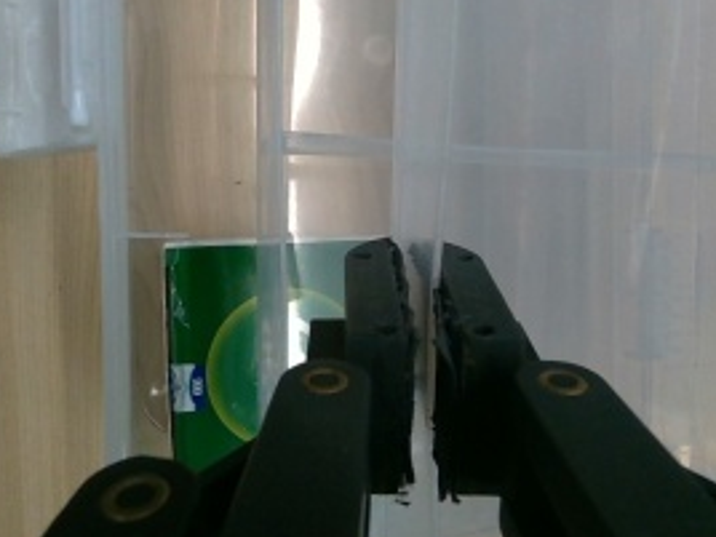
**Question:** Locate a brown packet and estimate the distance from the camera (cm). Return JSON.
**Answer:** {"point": null, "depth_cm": null}

**Question:** Which of the two, the surface at (62, 415) or the green packet at (209, 348), is further from the camera? Return JSON.
**Answer:** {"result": "surface at (62, 415)"}

